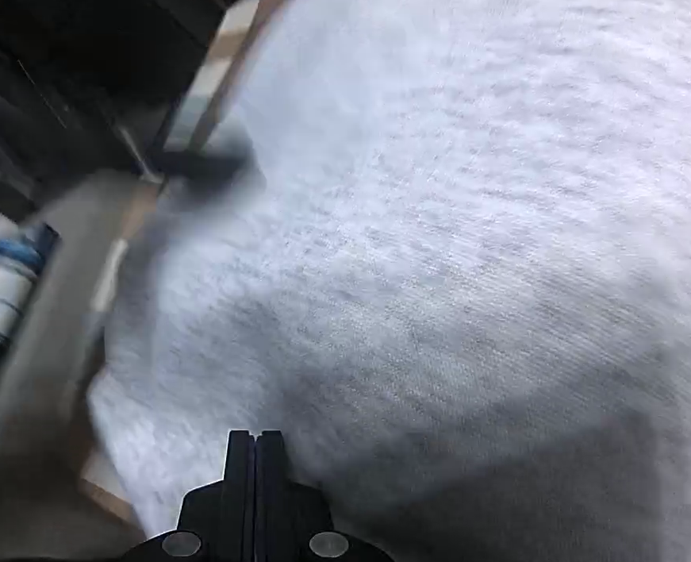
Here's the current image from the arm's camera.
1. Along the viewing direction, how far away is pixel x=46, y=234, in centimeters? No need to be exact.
about 40 cm
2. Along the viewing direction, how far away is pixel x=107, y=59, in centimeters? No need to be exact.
about 194 cm
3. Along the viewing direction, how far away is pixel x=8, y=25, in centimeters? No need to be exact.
about 175 cm
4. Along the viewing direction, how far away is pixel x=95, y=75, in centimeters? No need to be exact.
about 207 cm
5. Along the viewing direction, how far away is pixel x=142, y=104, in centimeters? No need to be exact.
about 222 cm
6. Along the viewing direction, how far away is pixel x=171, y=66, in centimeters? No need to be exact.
about 194 cm
